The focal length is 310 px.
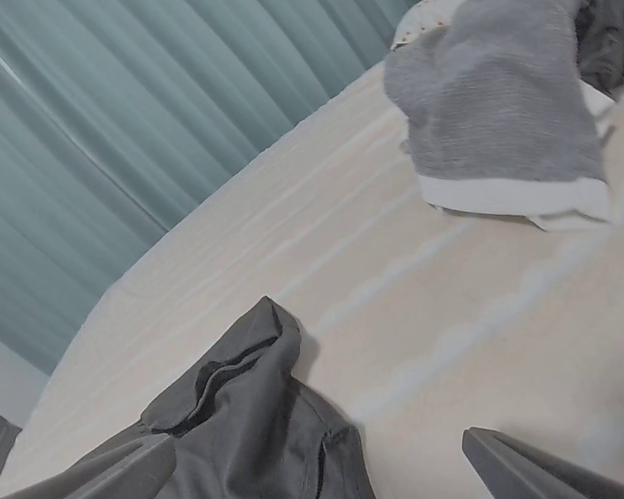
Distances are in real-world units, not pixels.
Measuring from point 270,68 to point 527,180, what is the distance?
1266mm

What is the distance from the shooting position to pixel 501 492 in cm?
6.2

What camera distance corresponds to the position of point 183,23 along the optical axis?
40.48 inches

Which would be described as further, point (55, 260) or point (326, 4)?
point (55, 260)

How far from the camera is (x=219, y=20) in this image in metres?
1.051

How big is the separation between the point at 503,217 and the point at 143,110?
1405 mm

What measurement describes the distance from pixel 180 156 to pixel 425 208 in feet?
4.284

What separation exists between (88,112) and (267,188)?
1.124 m

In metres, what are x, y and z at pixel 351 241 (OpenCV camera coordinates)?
(0.035, -0.007, 0.280)

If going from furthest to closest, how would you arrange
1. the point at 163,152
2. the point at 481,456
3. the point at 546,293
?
the point at 163,152
the point at 546,293
the point at 481,456

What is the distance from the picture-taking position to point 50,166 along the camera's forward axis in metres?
1.206

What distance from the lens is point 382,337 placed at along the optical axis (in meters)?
0.182

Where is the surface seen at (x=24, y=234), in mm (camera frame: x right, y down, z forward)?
(-1532, -117, 1327)

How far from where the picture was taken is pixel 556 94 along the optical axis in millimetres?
147

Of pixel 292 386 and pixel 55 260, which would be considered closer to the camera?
pixel 292 386

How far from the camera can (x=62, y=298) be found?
155.7 centimetres

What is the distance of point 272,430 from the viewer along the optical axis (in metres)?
0.155

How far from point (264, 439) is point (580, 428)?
0.148 m

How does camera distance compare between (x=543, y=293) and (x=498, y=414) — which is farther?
(x=543, y=293)

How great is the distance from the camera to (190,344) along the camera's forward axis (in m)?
0.335

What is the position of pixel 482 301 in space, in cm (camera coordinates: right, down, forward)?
(9.3, 2.7, 15.7)

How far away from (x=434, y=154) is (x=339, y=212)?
130mm

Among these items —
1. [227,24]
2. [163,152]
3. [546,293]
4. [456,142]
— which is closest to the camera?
[546,293]
